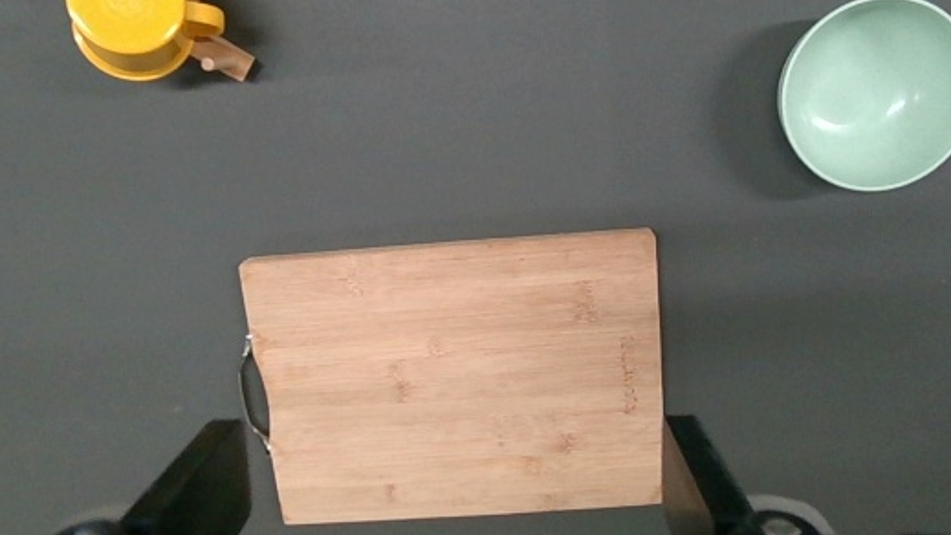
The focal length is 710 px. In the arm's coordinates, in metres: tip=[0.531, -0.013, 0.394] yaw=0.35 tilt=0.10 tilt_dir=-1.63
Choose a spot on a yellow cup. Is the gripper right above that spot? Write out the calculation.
Yellow cup: pixel (136, 22)
Going straight down, the gripper lands at: (508, 184)
Offset right in the image ~ -0.227 m
Offset up in the image ~ 0.122 m
Image right, in the arm's axes = (cos(yaw), sin(yaw)) = (cos(0.35), sin(0.35)) = (0.939, 0.343)
Image up, in the arm's axes = (-sin(yaw), cos(yaw)) = (-0.343, 0.939)
Move = offset right * image right + offset up * image up = -0.227 * (0.939, 0.343) + 0.122 * (-0.343, 0.939) = (-0.255, 0.037) m
Target = tip + move = (0.531, -0.013) + (-0.255, 0.037) = (0.276, 0.024) m
Distance to move = sqrt((-0.255)**2 + 0.037**2) = 0.258 m
Lined up (within 0.02 m)? 0.258 >= 0.02, so no
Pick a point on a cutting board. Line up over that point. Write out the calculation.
Cutting board: pixel (457, 378)
Going straight down, the gripper lands at: (508, 184)
Offset right in the image ~ -0.044 m
Offset up in the image ~ -0.159 m
Image right, in the arm's axes = (cos(yaw), sin(yaw)) = (cos(0.35), sin(0.35)) = (0.939, 0.343)
Image up, in the arm's axes = (-sin(yaw), cos(yaw)) = (-0.343, 0.939)
Move = offset right * image right + offset up * image up = -0.044 * (0.939, 0.343) + (-0.159) * (-0.343, 0.939) = (0.013, -0.164) m
Target = tip + move = (0.531, -0.013) + (0.013, -0.164) = (0.544, -0.177) m
Distance to move = sqrt(0.013**2 + (-0.164)**2) = 0.165 m
Lined up before the move (within 0.02 m)? 0.165 >= 0.02, so no
